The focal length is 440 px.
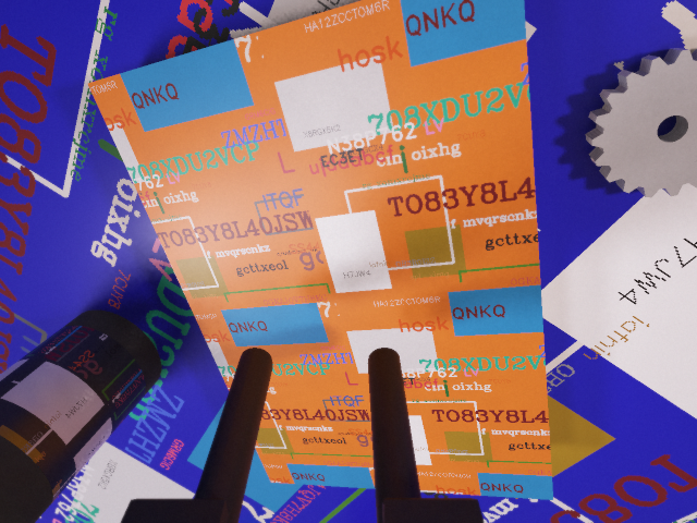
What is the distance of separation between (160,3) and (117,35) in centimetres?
2.4

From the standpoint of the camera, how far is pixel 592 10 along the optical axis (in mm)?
132

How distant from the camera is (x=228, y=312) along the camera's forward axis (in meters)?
0.187

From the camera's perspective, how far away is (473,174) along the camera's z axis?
136 millimetres

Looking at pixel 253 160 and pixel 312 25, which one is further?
pixel 253 160

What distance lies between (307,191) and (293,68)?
0.039m

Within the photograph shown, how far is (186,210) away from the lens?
167 millimetres

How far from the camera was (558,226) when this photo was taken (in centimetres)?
16.4

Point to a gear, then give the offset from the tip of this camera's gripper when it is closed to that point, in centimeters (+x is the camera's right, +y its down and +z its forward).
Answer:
(639, 121), offset (9.9, -7.8, -1.8)

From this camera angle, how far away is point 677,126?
0.455 ft

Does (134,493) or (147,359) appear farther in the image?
(134,493)

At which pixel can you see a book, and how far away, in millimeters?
(359, 230), 154 millimeters

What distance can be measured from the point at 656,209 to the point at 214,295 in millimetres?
170

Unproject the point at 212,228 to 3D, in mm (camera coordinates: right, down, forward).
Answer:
(-52, -13, 168)

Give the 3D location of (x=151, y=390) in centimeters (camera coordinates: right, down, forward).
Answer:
(-12.1, 7.9, 26.9)

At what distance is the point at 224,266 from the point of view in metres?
0.176

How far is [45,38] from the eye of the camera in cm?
17.7

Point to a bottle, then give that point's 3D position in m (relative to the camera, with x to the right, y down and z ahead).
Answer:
(68, 406), at (-0.127, 0.066, 0.199)

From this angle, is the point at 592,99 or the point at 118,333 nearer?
the point at 592,99
